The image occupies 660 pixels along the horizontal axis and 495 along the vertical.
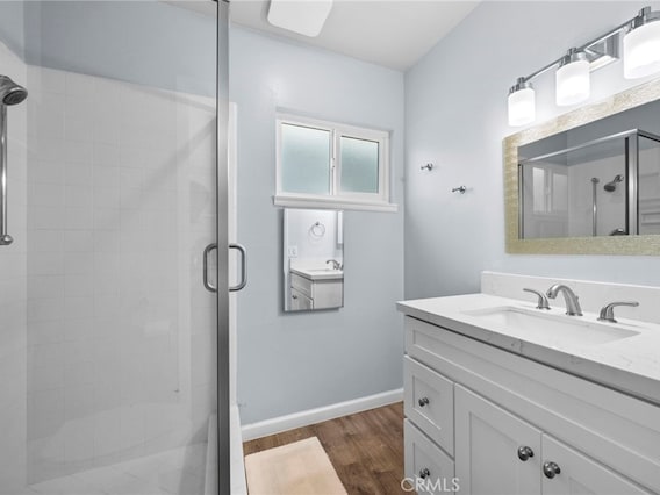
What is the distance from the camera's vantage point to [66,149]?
1.13 m

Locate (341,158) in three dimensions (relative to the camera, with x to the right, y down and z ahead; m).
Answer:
(0.08, -0.62, 2.16)

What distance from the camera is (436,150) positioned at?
76.5 inches

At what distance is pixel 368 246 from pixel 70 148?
5.25ft

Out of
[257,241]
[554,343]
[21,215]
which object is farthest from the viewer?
[257,241]

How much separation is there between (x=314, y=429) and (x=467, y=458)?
3.76 ft

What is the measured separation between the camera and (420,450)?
123cm

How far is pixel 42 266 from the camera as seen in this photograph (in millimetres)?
1112

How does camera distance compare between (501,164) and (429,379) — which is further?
(501,164)

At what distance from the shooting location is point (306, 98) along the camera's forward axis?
1975 millimetres

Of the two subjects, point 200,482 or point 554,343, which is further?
point 200,482

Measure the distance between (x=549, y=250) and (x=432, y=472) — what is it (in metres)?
1.02

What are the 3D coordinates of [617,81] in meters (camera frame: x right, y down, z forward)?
(1.04, -0.59, 1.06)

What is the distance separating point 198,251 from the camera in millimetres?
1289

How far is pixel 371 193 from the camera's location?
2.26m

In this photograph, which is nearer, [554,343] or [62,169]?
[554,343]

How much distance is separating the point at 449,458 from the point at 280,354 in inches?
43.8

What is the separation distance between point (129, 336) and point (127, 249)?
35cm

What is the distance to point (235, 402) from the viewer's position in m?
1.72

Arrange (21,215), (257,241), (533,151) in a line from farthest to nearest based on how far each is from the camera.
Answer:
(257,241) → (533,151) → (21,215)

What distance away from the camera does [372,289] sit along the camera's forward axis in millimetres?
2158

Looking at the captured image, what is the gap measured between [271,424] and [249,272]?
92 centimetres

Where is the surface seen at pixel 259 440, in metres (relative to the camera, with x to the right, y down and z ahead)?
(-0.40, 1.12, 1.81)
